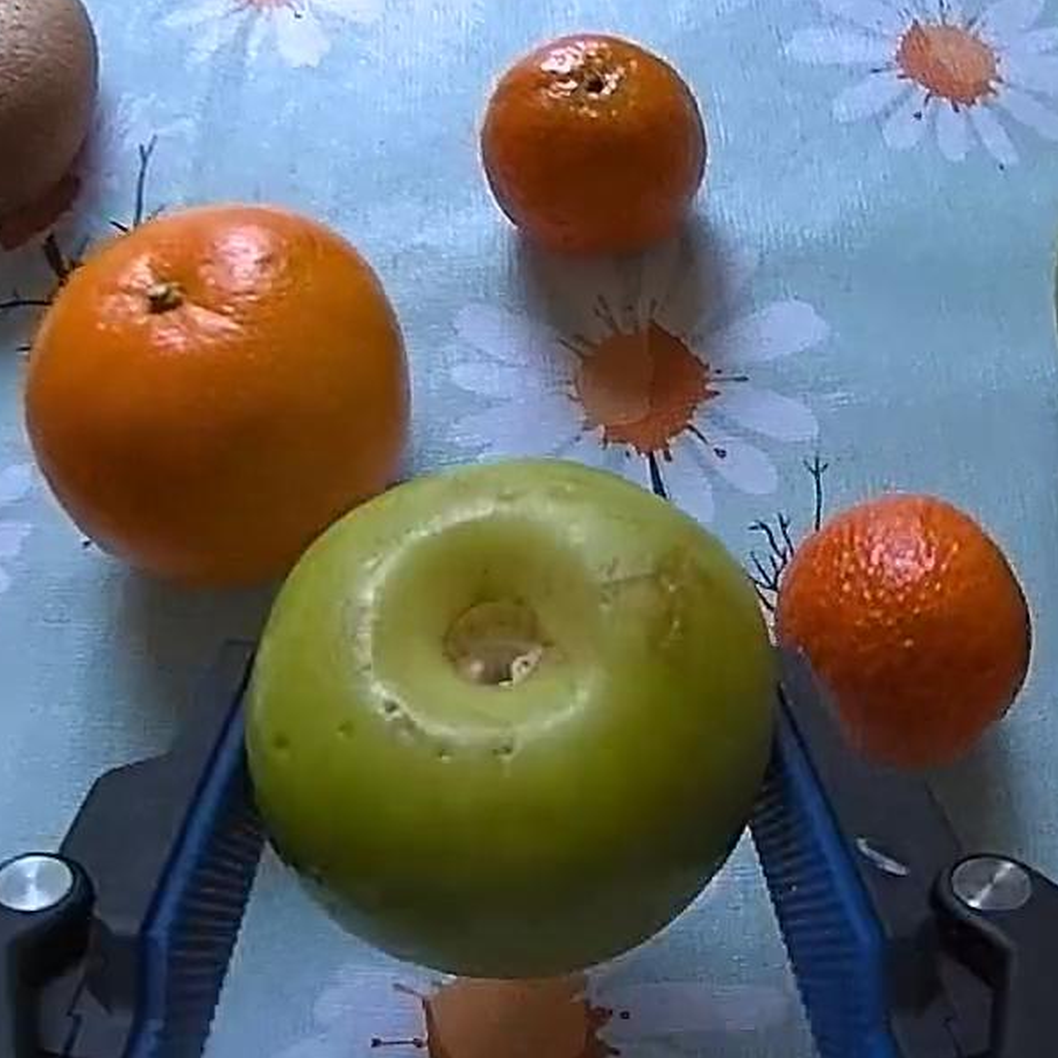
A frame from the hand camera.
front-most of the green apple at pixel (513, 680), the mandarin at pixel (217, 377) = green apple
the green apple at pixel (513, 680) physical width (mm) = 47
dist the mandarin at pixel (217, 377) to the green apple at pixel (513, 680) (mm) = 67
